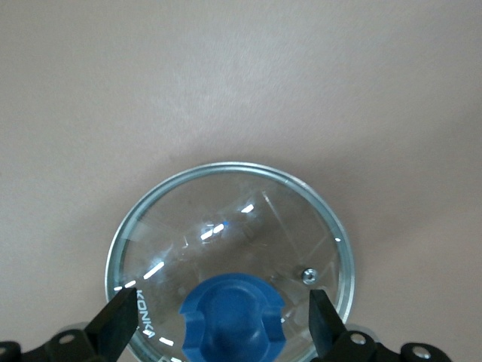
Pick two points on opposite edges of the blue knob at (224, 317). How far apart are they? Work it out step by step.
Real span: about 5.3 cm
Edge pixels: (183, 317), (281, 317)
Span in pixels = 281 - 183 = 98 px
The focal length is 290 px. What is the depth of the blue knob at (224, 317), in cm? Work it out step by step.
Depth = focal length * real span / span in pixels = 290 * 5.3 / 98 = 15.7 cm
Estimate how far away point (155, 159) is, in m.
0.190
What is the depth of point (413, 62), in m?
0.188
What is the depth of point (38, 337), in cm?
20.4
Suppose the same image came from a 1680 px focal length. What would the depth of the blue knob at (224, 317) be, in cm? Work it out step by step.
Depth = focal length * real span / span in pixels = 1680 * 5.3 / 98 = 90.9 cm
